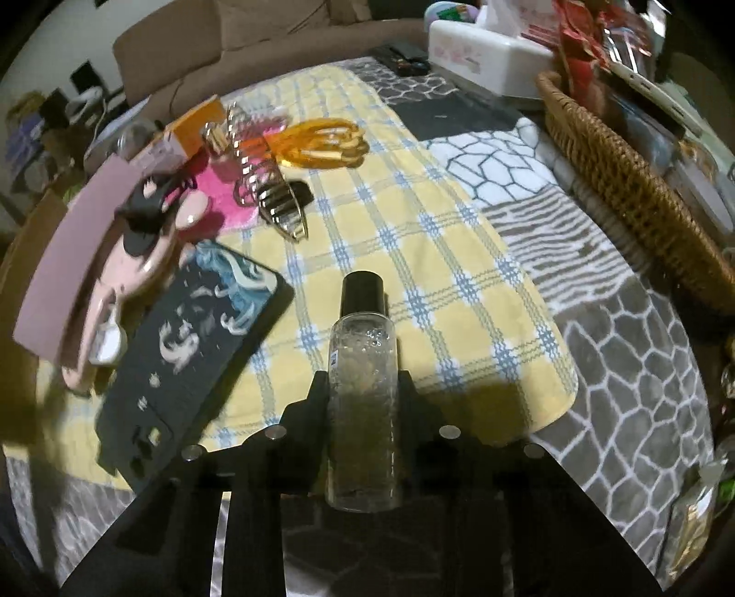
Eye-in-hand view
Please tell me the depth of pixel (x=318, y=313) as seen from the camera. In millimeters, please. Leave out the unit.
151
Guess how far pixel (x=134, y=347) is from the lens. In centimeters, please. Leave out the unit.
13
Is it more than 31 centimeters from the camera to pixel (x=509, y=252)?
no
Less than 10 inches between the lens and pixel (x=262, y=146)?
yes
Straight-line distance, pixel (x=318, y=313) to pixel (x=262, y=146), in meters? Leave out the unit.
0.12
